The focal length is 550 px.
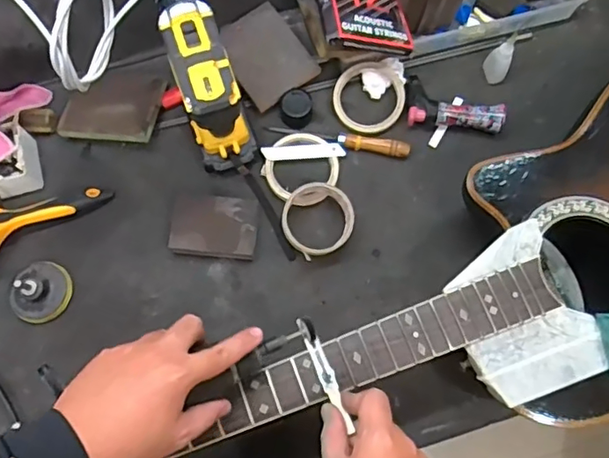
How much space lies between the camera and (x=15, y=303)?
649 mm

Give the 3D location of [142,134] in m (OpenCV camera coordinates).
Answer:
(-0.202, -0.118, 0.683)

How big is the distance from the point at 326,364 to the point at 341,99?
1.187 feet

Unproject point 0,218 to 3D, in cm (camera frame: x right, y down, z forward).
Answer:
(-36.0, -1.2, 65.0)

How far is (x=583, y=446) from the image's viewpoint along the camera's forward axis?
1338mm

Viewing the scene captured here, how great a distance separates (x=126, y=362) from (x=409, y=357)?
10.49 inches

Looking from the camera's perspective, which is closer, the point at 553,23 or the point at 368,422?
the point at 368,422

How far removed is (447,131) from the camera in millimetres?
726

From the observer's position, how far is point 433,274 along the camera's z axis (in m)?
0.68

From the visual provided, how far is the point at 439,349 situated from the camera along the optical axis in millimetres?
541

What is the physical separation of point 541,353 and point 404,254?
199 millimetres

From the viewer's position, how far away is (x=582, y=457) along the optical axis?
1.33 meters

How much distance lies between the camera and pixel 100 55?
20.29 inches

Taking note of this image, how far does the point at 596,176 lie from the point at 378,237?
249 mm

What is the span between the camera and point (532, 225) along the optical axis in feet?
1.89

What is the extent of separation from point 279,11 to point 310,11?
75 mm

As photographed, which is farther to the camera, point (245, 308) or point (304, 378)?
point (245, 308)

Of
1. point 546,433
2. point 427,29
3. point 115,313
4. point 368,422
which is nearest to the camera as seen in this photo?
point 368,422

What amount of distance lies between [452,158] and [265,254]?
272mm

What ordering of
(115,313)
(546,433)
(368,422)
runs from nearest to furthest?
1. (368,422)
2. (115,313)
3. (546,433)

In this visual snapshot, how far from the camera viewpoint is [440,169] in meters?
0.71

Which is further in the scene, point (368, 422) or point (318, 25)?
point (318, 25)

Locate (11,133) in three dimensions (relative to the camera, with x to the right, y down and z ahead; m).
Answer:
(-0.365, -0.119, 0.681)
